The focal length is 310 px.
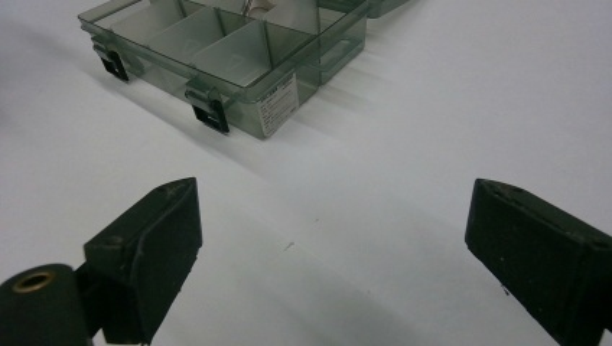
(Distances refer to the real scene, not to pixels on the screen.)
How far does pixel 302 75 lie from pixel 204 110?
65 millimetres

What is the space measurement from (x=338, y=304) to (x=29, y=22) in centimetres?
45.6

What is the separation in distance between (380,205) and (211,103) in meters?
0.11

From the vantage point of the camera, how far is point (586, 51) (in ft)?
0.74

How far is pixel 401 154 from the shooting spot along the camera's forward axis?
18.0 cm

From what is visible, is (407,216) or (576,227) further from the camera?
(407,216)

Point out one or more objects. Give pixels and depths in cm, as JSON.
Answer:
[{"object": "label", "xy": [279, 104], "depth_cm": 19.1}]

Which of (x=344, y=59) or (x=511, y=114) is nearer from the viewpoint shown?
(x=511, y=114)

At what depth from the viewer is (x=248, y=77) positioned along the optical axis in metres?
0.23

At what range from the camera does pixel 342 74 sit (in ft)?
0.77

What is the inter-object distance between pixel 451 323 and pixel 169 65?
0.21 m

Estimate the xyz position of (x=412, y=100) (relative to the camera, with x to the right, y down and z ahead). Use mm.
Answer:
(71, -48, 210)

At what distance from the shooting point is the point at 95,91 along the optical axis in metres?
0.25

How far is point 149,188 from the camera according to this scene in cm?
18.2

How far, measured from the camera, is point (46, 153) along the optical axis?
21.1 cm

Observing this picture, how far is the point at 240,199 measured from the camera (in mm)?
171

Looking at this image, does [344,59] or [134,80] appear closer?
[344,59]

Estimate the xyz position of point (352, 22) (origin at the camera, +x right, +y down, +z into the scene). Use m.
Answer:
(0.032, -0.102, 0.212)
